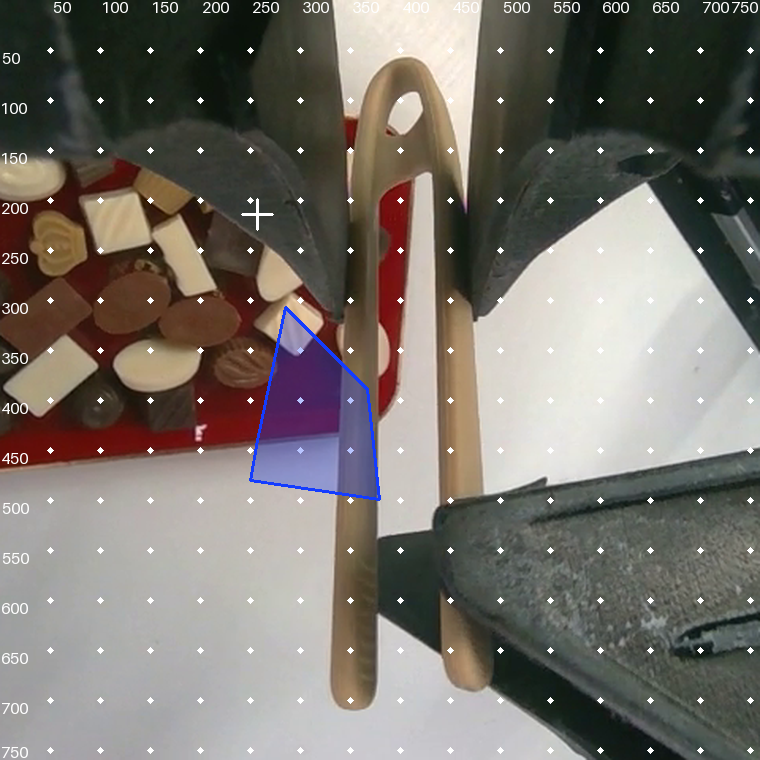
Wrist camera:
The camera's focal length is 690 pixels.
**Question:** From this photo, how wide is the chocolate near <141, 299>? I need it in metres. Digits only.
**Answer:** 0.025

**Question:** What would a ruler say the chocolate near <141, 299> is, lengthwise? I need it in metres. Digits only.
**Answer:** 0.036

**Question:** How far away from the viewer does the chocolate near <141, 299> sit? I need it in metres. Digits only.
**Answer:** 0.318

